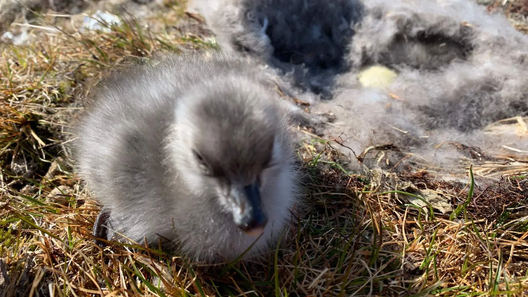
the fluffy gray chick at column 189, row 158 distance from viewpoint ... 208 mm
the yellow eggshell fragment at column 377, row 76/pixel column 459, row 155 farther from lens ... The yellow eggshell fragment at column 377, row 76
pixel column 83, row 249 z-depth ... 249 mm
pixel column 83, row 249 → the yellow eggshell fragment at column 377, row 76 length ... 258 mm
pixel column 392, row 95 camera depth ... 368 mm
